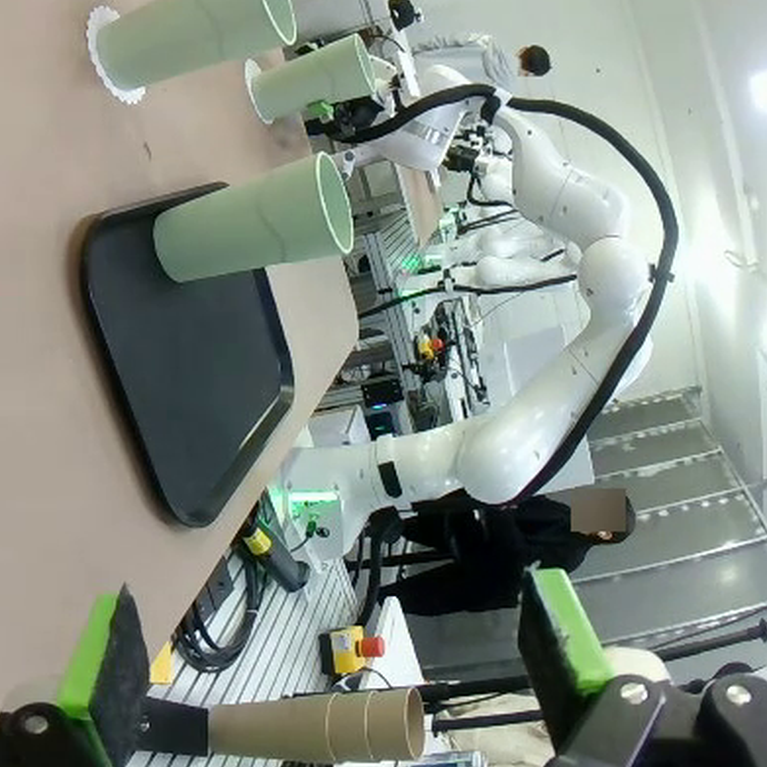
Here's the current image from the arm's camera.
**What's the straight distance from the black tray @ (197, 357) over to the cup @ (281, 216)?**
16.1 cm

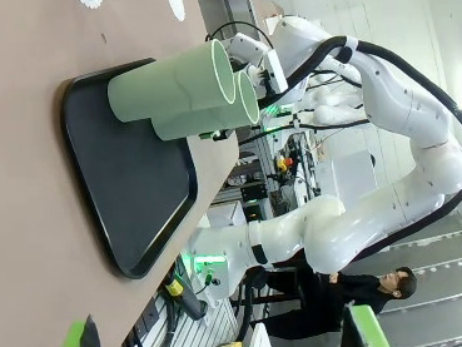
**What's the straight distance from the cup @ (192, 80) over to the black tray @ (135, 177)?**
16.7 cm

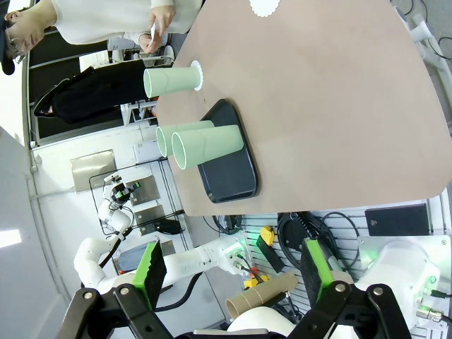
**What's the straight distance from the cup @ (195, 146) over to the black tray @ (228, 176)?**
21.4 cm

